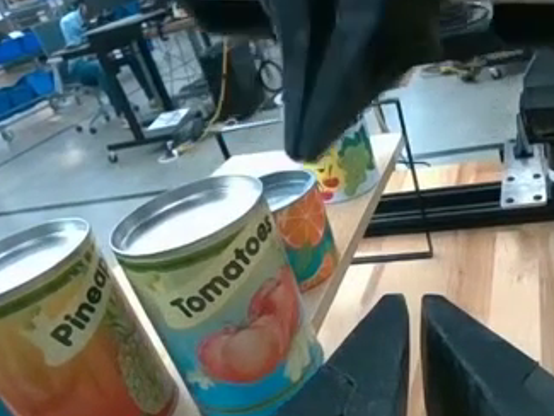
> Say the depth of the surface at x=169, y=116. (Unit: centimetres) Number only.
413.6
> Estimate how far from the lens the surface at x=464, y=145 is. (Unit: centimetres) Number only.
284.3
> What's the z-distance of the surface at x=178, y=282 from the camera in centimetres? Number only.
22.6
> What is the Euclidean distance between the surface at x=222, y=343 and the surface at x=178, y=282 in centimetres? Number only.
3.4
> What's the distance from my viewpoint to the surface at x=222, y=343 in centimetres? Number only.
23.8
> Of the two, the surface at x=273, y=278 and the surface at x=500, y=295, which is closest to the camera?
surface at x=273, y=278
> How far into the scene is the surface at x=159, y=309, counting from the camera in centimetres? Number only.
23.7
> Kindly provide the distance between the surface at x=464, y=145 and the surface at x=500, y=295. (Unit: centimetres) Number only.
251.7
